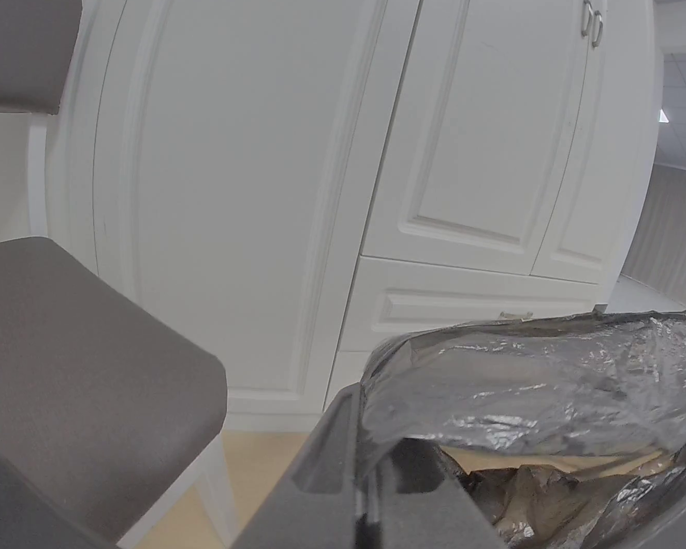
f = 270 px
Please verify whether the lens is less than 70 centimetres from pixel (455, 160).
Yes.
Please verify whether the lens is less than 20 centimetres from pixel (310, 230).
No.
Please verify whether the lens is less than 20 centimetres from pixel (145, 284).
No.
